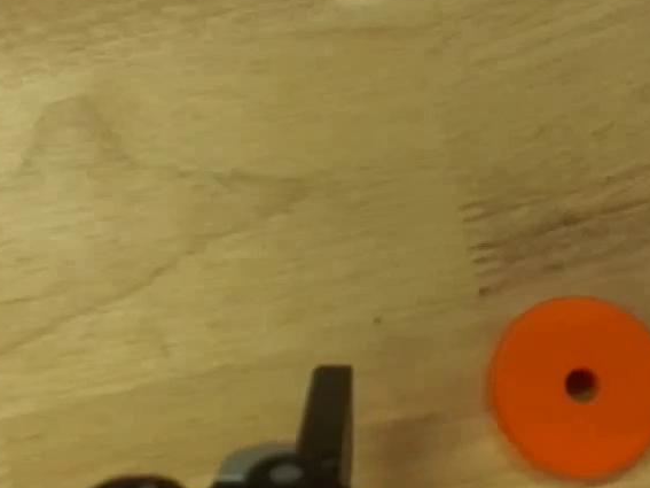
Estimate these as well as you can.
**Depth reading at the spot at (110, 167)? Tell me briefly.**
It's about 200 millimetres away.

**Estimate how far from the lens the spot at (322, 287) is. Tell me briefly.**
The spot at (322, 287) sits about 188 millimetres away.

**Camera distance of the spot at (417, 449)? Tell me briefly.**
About 177 millimetres.

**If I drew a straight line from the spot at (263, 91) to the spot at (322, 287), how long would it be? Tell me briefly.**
About 49 millimetres, straight-line.

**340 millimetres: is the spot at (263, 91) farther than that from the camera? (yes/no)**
No

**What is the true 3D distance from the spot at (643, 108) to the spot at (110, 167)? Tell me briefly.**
123 millimetres or so.

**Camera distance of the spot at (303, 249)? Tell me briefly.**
The depth is 190 millimetres.

